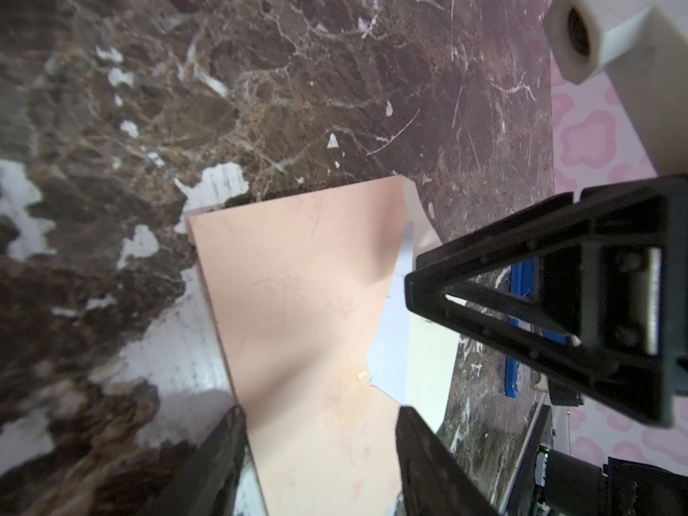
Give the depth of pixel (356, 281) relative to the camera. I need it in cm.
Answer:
13.7 centimeters
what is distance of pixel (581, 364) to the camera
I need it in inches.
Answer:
3.9 inches
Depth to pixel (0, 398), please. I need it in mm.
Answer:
55 millimeters
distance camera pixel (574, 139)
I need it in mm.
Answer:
563 millimeters
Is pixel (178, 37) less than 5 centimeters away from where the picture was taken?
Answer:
no
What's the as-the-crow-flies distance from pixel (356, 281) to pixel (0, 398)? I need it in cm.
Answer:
11.5 centimeters
